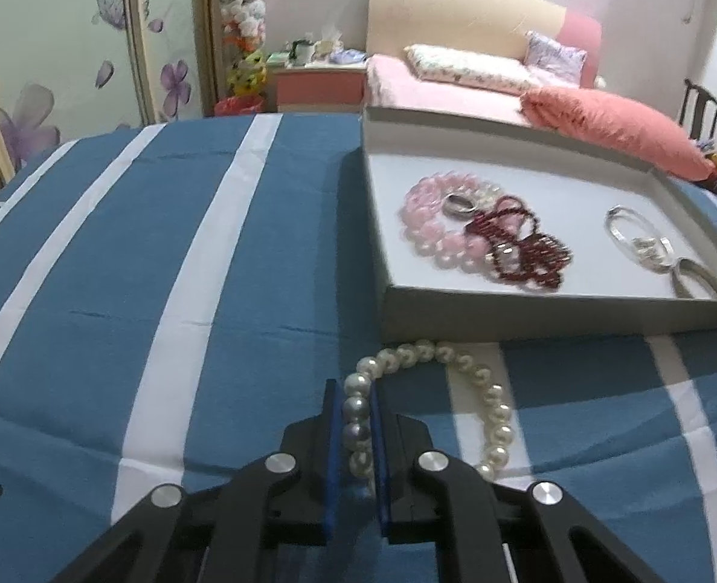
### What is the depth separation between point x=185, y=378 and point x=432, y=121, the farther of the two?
142 mm.

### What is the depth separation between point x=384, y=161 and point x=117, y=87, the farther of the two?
659 mm.

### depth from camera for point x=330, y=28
1677 mm.

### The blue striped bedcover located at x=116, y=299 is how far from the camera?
166 mm.

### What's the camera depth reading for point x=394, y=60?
1727 mm.

